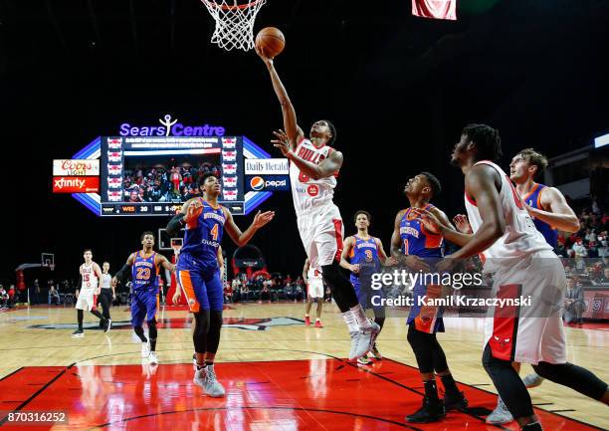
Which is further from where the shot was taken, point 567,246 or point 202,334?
point 567,246

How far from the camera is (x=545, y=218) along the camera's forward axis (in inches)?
160

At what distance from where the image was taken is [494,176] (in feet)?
9.29

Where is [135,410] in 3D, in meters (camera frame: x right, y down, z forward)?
(-1.26, 1.46, 4.21)

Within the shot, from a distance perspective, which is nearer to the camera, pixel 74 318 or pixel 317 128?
pixel 317 128

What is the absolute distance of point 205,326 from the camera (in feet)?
16.4

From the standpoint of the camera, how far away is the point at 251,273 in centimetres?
2408

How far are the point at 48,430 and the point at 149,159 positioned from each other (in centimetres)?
1612

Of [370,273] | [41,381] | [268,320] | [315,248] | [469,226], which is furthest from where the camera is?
[268,320]

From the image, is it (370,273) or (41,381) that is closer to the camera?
(41,381)

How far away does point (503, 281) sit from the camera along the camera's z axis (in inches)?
117

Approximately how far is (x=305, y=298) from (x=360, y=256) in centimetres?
1613

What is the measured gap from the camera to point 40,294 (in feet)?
76.9

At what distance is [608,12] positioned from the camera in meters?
14.7

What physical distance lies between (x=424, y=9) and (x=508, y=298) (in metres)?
9.46

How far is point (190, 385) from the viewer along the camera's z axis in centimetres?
527

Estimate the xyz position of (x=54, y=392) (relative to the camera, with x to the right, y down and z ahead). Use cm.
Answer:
(-220, 155, 493)

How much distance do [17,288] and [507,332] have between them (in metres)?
24.3

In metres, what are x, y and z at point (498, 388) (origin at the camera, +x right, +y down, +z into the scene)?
(0.99, 0.89, 2.89)

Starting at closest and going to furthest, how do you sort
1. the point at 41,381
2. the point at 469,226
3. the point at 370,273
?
the point at 469,226
the point at 41,381
the point at 370,273

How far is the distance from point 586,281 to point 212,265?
900cm

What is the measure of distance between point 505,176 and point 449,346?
561 centimetres

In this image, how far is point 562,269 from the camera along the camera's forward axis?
2953 millimetres
